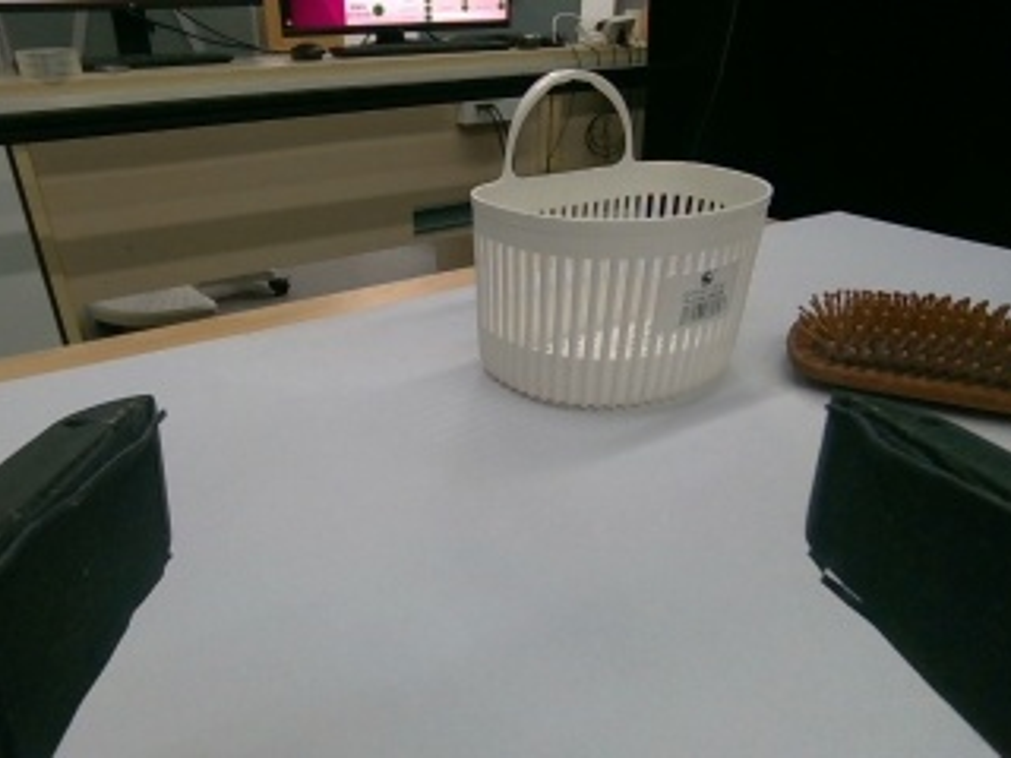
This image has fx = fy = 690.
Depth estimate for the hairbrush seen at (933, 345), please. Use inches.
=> 13.9 inches
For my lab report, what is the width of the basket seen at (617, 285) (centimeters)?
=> 14.4 centimeters
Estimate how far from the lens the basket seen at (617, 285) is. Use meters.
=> 0.317 meters
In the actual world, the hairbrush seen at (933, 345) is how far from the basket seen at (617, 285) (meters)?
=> 0.180 meters
